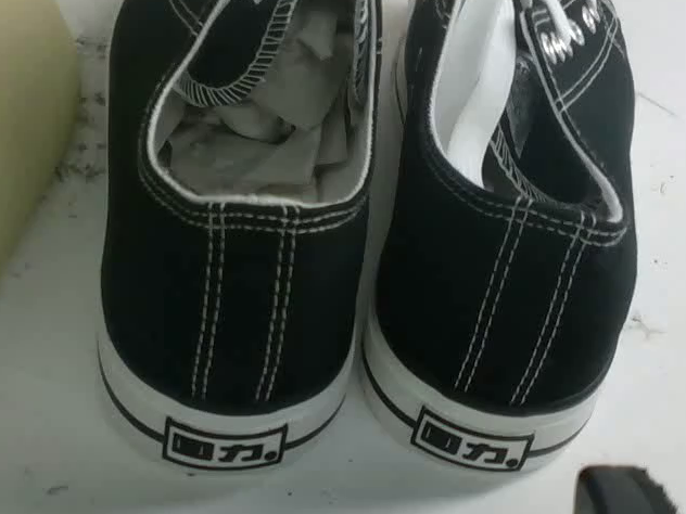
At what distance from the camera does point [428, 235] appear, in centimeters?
That's 24.3 centimeters.
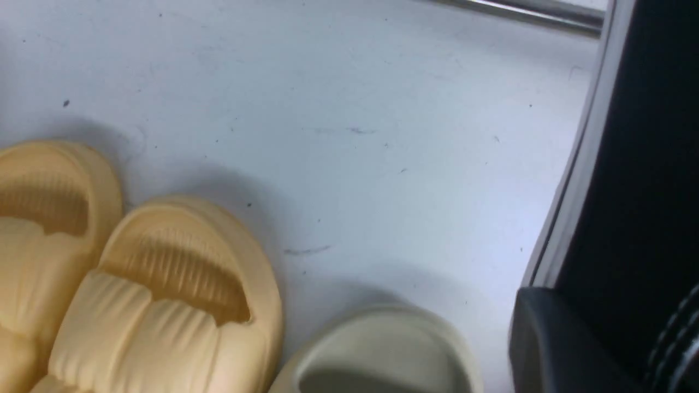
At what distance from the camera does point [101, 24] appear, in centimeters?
That's 29.4 centimeters.
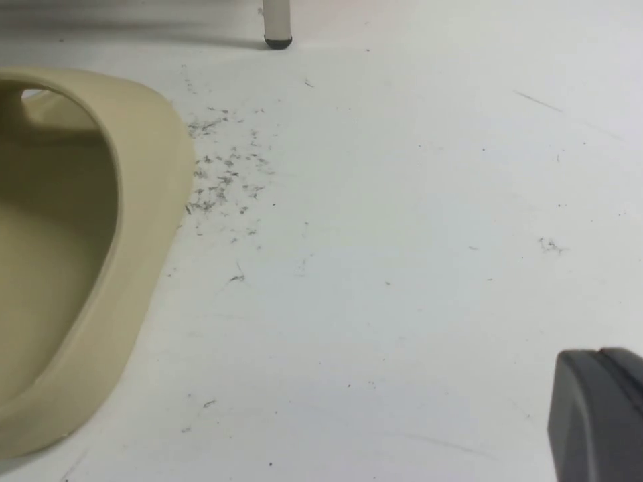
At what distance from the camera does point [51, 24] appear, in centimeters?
That's 52.1 centimeters.
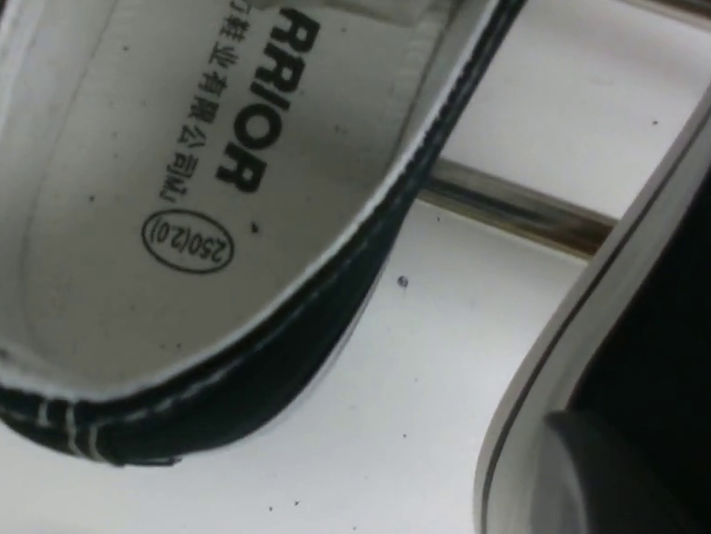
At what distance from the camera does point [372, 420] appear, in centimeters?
That's 23.6 centimeters.
